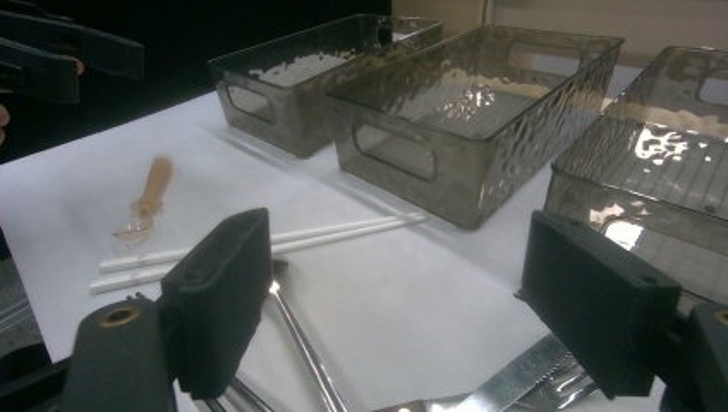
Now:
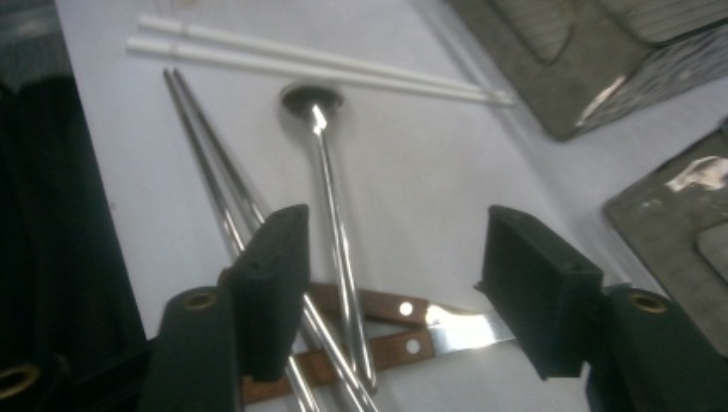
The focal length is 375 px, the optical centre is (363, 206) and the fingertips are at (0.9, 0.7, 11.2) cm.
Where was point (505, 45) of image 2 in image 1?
[401, 183]
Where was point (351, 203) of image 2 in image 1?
[322, 343]
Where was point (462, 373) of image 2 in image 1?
out of view
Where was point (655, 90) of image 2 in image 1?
[516, 171]
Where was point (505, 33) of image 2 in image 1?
[397, 174]
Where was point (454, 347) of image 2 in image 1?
out of view
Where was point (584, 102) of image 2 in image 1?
[474, 197]
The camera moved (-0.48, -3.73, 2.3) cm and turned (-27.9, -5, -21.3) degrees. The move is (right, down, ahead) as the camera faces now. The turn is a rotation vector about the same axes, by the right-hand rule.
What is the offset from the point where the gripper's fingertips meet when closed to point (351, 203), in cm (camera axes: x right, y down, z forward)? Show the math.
Same point in image 1: (322, 343)
Lens distortion: small
Without the rotation = (322, 343) rotated by (27.9, 5, 21.3) degrees = (345, 141)
Shift in y = 141 - 203 = -62 px
Pixels from centre = 141 - 206 = -65 px
Depth = (focal length * move down - pixels from centre * move ahead) / shift = (375 * (-3.73) - (-65) * 2.3) / (-62) = (-1398.75 - (-149.5)) / (-62) = -1249.25 / (-62) = 20.1 cm
Right of the camera = (x - centre x) * depth / focal length = (351 - 363) * 20.1 / 375 = -0.6 cm
Down from the camera = (y - centre y) * depth / focal length = (203 - 206) * 20.1 / 375 = -0.2 cm
From the fingertips = (right, down, depth) - fingertips = (-0.6, -0.2, 20.1) - (0.9, 0.7, 11.2) = (-1.5, -0.9, 8.9) cm
Is that point where the fingertips would close? no
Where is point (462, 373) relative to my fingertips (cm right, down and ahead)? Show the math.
Same point in image 1: out of view, so can't triangulate
Estimated depth ≈ 17.3 cm
Right of the camera = (x - centre x) * depth / focal length = (462 - 363) * 17.3 / 375 = 4.6 cm
Down from the camera = (y - centre y) * depth / focal length = (373 - 206) * 17.3 / 375 = 7.7 cm
From the fingertips = (right, down, depth) - fingertips = (4.6, 7.7, 17.3) - (0.9, 0.7, 11.2) = (3.7, 7.0, 6.1) cm
Is that point where the fingertips would close? no
